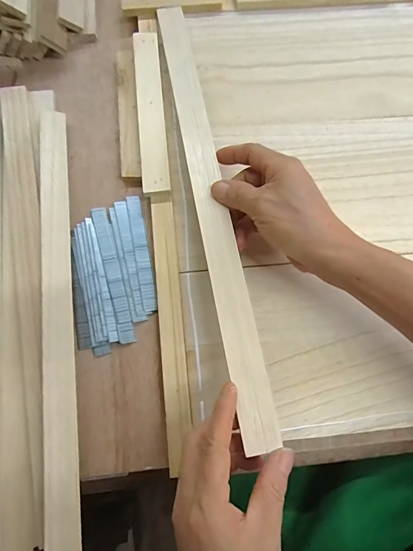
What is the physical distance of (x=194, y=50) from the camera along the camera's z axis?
1.360 feet

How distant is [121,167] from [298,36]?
25.8 cm

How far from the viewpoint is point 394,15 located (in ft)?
1.443

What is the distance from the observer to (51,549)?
26.9 centimetres

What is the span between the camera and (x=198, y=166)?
345 millimetres

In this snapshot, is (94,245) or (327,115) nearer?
(94,245)

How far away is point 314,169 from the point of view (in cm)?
38.8

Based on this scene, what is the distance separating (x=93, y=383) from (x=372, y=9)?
0.508 meters

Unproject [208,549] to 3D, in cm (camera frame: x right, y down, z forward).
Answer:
(0.1, 15.8, 21.8)

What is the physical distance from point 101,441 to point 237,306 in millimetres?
161

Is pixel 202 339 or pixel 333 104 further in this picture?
pixel 333 104

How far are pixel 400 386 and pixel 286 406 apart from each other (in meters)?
0.103

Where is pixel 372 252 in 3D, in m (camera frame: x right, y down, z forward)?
(0.117, -0.016, 0.269)

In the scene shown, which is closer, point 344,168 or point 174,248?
point 174,248

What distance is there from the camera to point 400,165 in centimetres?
38.9

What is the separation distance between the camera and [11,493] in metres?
0.292

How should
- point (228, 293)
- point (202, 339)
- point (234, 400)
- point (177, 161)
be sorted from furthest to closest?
1. point (177, 161)
2. point (202, 339)
3. point (228, 293)
4. point (234, 400)

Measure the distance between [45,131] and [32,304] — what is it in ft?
0.572

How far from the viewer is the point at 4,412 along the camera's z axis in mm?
307

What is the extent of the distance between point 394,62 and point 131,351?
420 mm

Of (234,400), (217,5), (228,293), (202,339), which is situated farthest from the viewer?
(217,5)

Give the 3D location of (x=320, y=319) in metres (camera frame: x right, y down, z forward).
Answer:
(0.102, 0.039, 0.342)

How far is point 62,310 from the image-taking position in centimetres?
32.5
